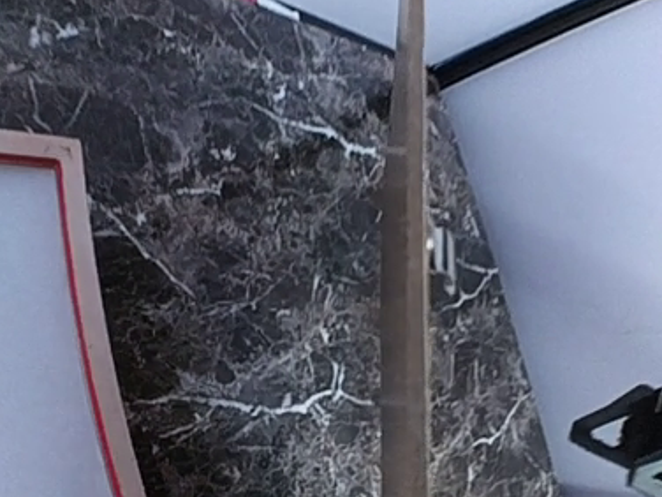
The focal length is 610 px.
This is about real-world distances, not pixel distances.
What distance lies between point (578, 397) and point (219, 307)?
0.61 meters

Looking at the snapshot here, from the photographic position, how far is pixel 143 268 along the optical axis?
0.38 m

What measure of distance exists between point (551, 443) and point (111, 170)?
739 mm

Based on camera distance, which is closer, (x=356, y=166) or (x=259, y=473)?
(x=259, y=473)

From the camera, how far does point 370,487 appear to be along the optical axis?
0.47m

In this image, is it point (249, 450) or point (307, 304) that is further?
point (307, 304)

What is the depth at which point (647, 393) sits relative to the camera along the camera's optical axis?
1.270ft

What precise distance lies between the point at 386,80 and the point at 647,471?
0.55 meters

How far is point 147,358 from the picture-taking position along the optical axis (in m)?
0.36

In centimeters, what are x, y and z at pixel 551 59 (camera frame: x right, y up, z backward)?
(32.2, 28.3, -82.3)

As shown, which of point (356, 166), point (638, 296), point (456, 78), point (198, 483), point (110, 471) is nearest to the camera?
point (110, 471)

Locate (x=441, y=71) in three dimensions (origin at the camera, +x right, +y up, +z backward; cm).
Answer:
(16.8, 27.6, -90.4)

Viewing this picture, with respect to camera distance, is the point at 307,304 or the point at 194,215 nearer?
the point at 194,215

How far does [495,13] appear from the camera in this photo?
769 mm

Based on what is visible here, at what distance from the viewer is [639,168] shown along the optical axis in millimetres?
750

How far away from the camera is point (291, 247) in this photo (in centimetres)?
49.4

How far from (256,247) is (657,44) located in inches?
25.18

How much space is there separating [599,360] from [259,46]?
2.023 ft

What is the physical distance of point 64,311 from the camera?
322 mm

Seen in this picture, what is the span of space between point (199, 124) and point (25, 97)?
0.480ft

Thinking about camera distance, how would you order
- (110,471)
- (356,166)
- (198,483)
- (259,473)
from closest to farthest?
(110,471) < (198,483) < (259,473) < (356,166)

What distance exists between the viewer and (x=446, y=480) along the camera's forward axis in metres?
0.56

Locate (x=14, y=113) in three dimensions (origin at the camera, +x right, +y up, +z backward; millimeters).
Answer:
(-195, 81, -331)
